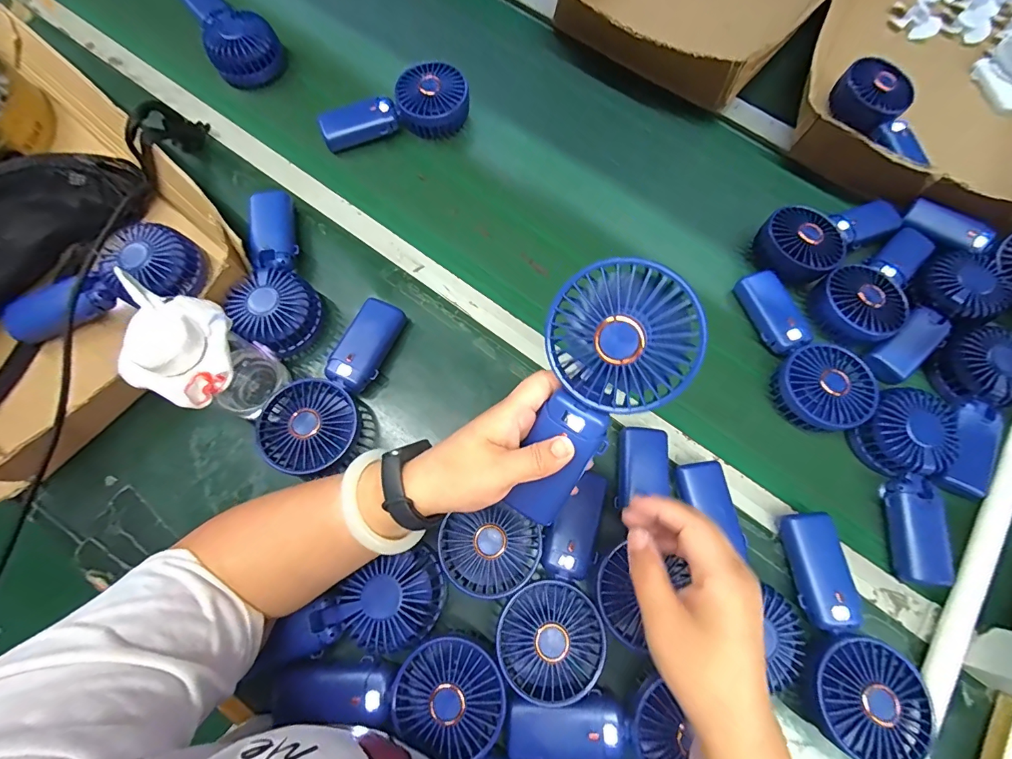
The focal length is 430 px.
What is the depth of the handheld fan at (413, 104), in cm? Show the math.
Opposite edges: (317, 118), (469, 96)
Physical size ≈ 19.3 cm
Size in pixels = sqrt((469 - 317)^2 + (118 - 96)^2) = 154 px
Distance from the camera = focal length * physical size / size in pixels = 430 * 19.3 / 154 = 53.9 cm
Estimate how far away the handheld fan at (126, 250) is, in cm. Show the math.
Opposite edges: (0, 318), (204, 256)
Physical size ≈ 21.8 cm
Size in pixels = sqrt((204 - 0)^2 + (318 - 256)^2) = 213 px
Distance from the camera = focal length * physical size / size in pixels = 430 * 21.8 / 213 = 44.0 cm
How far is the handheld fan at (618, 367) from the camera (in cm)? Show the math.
Opposite edges: (699, 302), (504, 500)
Physical size ≈ 17.7 cm
Size in pixels = sqrt((699 - 504)^2 + (500 - 302)^2) = 278 px
Distance from the camera = focal length * physical size / size in pixels = 430 * 17.7 / 278 = 27.4 cm
